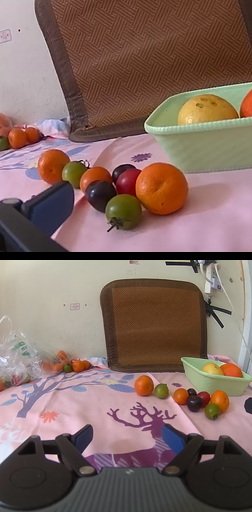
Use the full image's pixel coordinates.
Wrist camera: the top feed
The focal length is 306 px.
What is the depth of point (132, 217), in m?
0.22
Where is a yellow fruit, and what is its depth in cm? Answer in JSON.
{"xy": [207, 109], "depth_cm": 29.4}
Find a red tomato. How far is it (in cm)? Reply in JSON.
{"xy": [127, 181], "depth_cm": 25.2}
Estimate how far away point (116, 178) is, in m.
0.28
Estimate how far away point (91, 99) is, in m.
0.56
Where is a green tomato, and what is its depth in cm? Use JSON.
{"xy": [124, 211], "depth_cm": 21.7}
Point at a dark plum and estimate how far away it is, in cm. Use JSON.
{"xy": [101, 195], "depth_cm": 24.4}
